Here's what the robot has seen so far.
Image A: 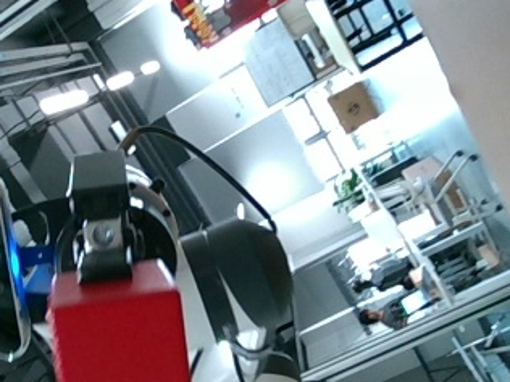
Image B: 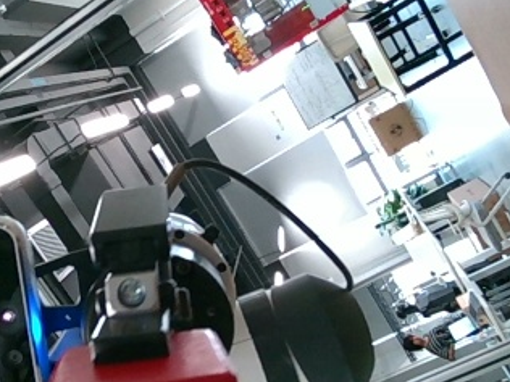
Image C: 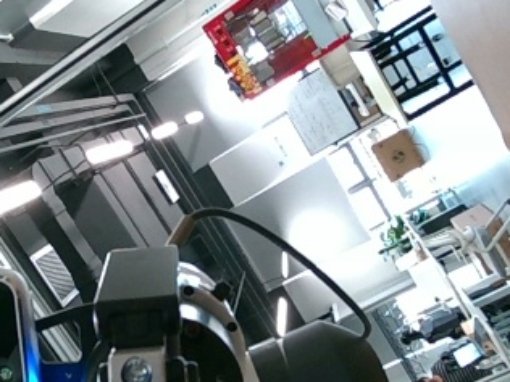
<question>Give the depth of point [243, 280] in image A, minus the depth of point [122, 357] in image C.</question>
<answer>35.9 centimeters.</answer>
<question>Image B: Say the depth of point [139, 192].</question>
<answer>19.7 centimeters.</answer>
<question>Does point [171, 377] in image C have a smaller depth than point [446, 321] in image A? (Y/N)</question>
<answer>Y.</answer>
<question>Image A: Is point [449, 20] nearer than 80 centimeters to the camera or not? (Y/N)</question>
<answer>N.</answer>
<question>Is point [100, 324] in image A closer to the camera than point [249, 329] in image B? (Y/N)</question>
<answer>Y.</answer>
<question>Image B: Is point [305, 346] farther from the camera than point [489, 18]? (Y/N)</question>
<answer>N.</answer>
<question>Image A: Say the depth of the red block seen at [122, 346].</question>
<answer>24.3 centimeters.</answer>
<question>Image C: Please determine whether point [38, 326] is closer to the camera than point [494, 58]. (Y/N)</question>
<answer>Y.</answer>
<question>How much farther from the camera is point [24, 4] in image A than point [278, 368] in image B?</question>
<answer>103.4 centimeters.</answer>
